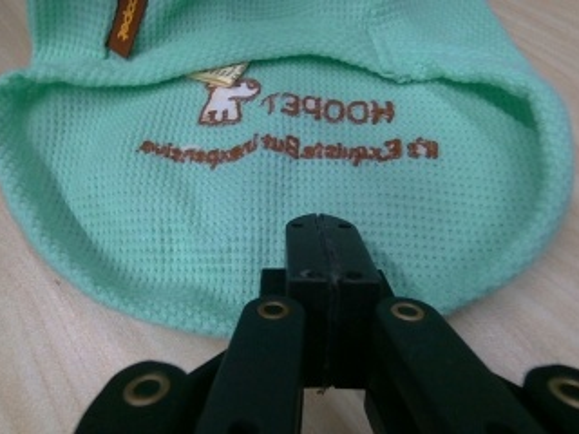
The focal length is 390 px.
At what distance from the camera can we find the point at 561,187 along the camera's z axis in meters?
0.099

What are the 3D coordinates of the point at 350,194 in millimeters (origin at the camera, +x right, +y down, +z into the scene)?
(16, -6, 103)

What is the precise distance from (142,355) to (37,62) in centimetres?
10.8

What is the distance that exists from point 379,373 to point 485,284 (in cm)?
4.1

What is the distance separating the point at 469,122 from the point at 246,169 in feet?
0.208

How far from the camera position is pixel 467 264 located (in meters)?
0.094

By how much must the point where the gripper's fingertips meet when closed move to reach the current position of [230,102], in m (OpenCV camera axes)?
(-0.024, -0.045, 0.011)

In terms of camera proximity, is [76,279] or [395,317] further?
[76,279]

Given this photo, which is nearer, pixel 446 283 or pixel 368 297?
pixel 368 297

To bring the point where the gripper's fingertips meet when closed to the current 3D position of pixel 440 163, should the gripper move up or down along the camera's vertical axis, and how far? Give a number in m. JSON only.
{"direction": "up", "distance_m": 0.023}

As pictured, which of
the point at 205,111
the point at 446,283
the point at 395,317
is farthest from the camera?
the point at 205,111

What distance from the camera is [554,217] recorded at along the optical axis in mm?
98

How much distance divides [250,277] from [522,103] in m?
0.085

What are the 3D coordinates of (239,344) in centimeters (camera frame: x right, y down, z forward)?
(-0.8, 2.0, 6.1)

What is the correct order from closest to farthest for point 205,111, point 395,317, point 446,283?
point 395,317, point 446,283, point 205,111

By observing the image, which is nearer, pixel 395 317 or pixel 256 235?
pixel 395 317

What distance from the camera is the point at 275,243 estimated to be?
0.098 m

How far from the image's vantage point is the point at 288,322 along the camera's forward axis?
66mm

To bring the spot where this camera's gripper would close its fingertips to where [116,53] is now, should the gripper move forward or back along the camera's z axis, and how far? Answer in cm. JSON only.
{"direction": "forward", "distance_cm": 2.4}

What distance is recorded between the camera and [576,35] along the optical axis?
0.465 feet

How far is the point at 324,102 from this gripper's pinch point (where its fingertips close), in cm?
4.5

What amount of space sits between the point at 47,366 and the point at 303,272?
0.285ft

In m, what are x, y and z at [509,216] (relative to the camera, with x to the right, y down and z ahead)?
(0.054, 0.000, 0.097)

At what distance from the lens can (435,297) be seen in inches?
3.59

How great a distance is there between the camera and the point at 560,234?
0.108 m

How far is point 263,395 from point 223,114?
89mm

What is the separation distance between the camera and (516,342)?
10.4cm
